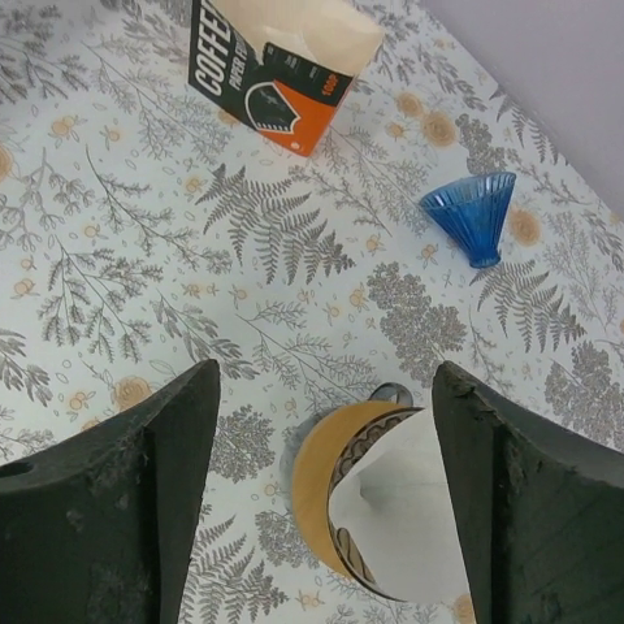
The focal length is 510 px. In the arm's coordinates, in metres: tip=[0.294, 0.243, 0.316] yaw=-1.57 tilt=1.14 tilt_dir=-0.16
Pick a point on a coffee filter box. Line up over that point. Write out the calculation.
Coffee filter box: at (277, 61)
Going straight down, the gripper lands at: (211, 413)
Gap right in the image ~ 0.024 m
Gap up in the image ~ 0.254 m
Image right, in the arm's axes = (cos(yaw), sin(yaw)) = (cos(-1.57), sin(-1.57)) = (0.001, -1.000)
Image up, in the arm's axes = (-sin(yaw), cos(yaw)) = (1.000, 0.001)
Move = gap right * image right + gap up * image up = 0.024 * (0.001, -1.000) + 0.254 * (1.000, 0.001) = (0.254, -0.024) m
New position = tip + move = (0.294, 0.243) + (0.254, -0.024) = (0.548, 0.219) m
Distance to move = sqrt(0.254**2 + (-0.024)**2) = 0.255 m
Lined up already (within 0.02 m)? 0.255 >= 0.02, so no
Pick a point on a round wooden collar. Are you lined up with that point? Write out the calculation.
Round wooden collar: at (326, 441)
Going straight down, the gripper lands at: (211, 413)
Gap right in the image ~ 0.067 m
Gap up in the image ~ -0.023 m
Image right, in the arm's axes = (cos(yaw), sin(yaw)) = (cos(-1.57), sin(-1.57)) = (0.001, -1.000)
Image up, in the arm's axes = (-sin(yaw), cos(yaw)) = (1.000, 0.001)
Move = gap right * image right + gap up * image up = 0.067 * (0.001, -1.000) + (-0.023) * (1.000, 0.001) = (-0.023, -0.067) m
New position = tip + move = (0.294, 0.243) + (-0.023, -0.067) = (0.271, 0.176) m
Distance to move = sqrt((-0.023)**2 + (-0.067)**2) = 0.071 m
Lined up (within 0.02 m)? 0.071 >= 0.02, so no
